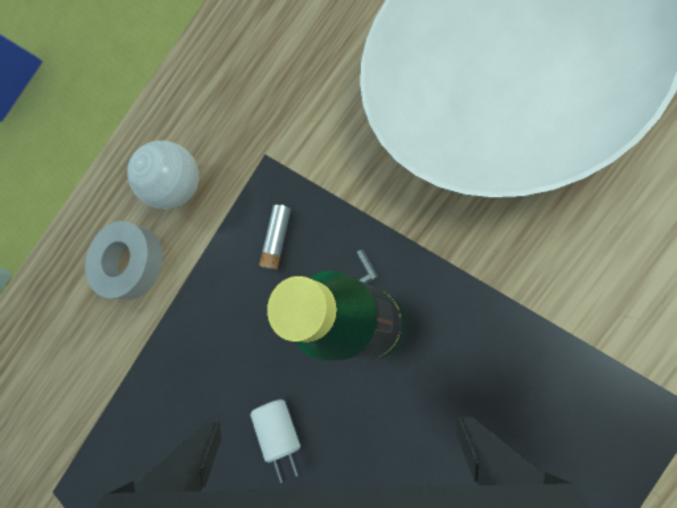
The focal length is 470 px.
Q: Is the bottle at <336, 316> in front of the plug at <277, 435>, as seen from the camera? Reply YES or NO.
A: YES
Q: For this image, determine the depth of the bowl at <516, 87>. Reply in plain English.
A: Approximately 33.5 cm.
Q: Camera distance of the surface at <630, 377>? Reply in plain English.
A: About 28.1 cm from the camera.
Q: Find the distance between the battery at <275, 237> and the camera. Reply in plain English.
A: Approximately 36.7 cm.
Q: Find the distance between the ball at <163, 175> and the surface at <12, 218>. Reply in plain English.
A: Somewhere around 190.5 cm.
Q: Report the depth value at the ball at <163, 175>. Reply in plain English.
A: It's about 37.2 cm away.
